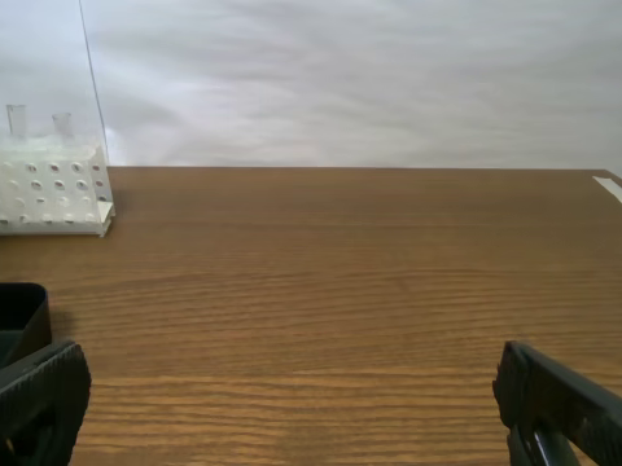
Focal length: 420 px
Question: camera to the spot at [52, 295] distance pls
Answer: 0.359 metres

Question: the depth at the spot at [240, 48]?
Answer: 0.538 metres

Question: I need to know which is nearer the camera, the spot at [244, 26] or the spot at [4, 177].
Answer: the spot at [4, 177]

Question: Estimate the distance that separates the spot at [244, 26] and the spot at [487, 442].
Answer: 0.506 metres

